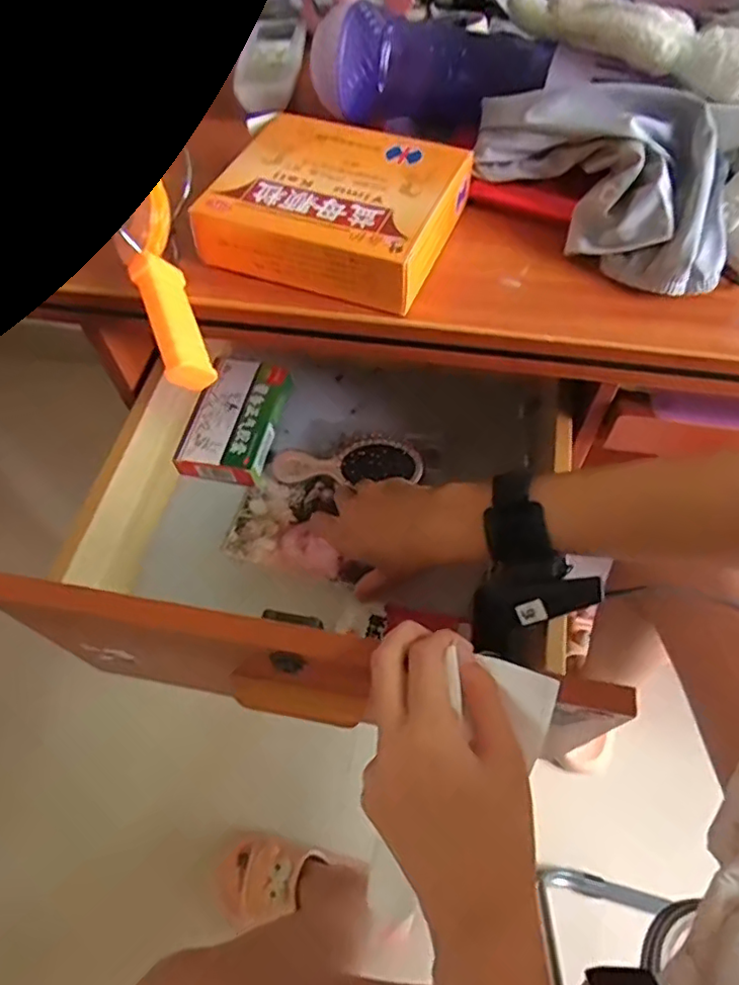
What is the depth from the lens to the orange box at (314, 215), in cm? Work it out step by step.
Opposite edges: (217, 177), (450, 238)
Actual size across the line of sight ≈ 15.5 cm
Apparent size = √((450 - 217)² + (238 - 177)²) = 241 px
Focal length ≈ 600 px
Depth = focal length · actual size / apparent size = 600 · 15.5 / 241 = 38.6 cm
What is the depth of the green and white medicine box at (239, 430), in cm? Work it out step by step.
Opposite edges: (252, 360), (212, 480)
Actual size across the line of sight ≈ 12.0 cm
Apparent size = √((252 - 212)² + (480 - 360)²) = 126 px
Depth = focal length · actual size / apparent size = 600 · 12.0 / 126 = 57.1 cm
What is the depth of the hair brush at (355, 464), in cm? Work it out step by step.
Opposite edges: (270, 462), (422, 460)
Actual size across the line of sight ≈ 13.6 cm
Apparent size = √((422 - 270)² + (462 - 460)²) = 152 px
Depth = focal length · actual size / apparent size = 600 · 13.6 / 152 = 53.7 cm
